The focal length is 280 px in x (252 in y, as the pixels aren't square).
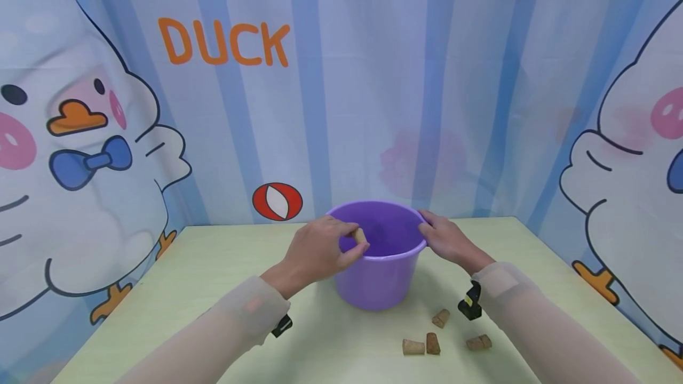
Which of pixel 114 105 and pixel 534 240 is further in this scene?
pixel 534 240

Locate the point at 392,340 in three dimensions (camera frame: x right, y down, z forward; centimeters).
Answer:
(8.7, 28.8, 48.4)

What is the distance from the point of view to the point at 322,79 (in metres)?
0.627

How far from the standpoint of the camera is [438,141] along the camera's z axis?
2.282 ft

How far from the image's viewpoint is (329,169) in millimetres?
746

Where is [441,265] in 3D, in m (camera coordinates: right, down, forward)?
(0.243, 0.199, 0.679)

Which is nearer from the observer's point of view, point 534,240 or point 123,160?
point 123,160

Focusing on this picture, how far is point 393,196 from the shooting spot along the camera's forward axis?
798mm

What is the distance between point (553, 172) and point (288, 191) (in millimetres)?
682

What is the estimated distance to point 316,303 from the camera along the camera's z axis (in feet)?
1.827

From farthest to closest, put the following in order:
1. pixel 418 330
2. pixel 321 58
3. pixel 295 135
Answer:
1. pixel 295 135
2. pixel 321 58
3. pixel 418 330

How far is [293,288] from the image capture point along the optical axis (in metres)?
0.356

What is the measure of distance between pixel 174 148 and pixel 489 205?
0.887 metres

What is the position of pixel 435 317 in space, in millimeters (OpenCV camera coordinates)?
(174, 257, 512)

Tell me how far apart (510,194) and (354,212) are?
471mm

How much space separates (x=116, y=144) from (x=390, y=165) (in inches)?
23.91

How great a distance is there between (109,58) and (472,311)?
2.786 feet

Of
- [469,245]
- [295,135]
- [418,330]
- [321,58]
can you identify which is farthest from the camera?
[295,135]

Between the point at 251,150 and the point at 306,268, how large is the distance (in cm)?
45.1

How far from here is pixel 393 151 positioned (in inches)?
28.70

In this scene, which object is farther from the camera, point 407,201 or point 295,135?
point 407,201

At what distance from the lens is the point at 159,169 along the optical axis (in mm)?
706

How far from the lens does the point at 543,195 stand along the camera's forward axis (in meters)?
0.717
